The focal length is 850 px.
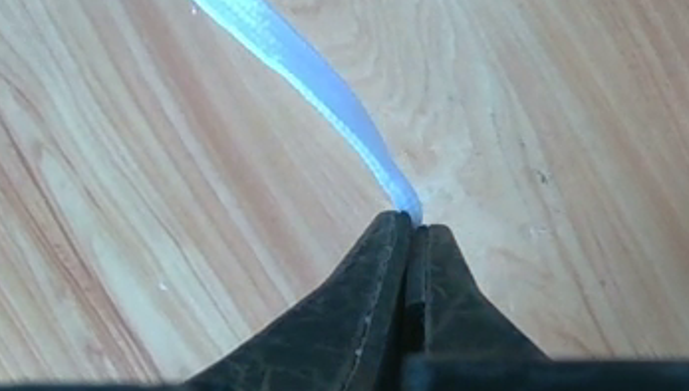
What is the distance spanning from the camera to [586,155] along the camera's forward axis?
20.7 centimetres

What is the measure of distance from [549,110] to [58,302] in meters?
0.155

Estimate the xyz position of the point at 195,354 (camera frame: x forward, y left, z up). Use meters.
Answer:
(0.255, 0.042, -0.045)

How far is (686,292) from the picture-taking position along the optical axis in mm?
208

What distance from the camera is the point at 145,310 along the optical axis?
25.6 cm

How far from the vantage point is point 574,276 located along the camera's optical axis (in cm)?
21.6

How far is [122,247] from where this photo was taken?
253 mm

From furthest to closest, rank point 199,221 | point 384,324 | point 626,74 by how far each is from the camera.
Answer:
1. point 199,221
2. point 626,74
3. point 384,324

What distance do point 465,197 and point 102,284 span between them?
111mm

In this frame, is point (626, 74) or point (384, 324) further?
point (626, 74)

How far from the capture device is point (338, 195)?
9.05 inches

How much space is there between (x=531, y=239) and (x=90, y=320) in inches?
5.21

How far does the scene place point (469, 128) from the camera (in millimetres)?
214

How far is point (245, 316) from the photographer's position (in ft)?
0.811

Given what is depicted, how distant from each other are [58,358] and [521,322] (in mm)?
140

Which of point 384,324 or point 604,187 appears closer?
point 384,324

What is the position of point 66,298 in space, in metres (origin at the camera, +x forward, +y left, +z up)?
(0.263, 0.080, -0.030)

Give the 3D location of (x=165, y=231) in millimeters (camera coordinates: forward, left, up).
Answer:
(248, 49, -10)

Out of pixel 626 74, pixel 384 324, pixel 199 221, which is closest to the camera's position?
pixel 384 324

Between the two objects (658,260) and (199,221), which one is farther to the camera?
(199,221)

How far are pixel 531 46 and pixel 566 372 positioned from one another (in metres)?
0.180

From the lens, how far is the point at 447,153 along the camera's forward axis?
8.57 inches

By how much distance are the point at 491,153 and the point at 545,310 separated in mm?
44
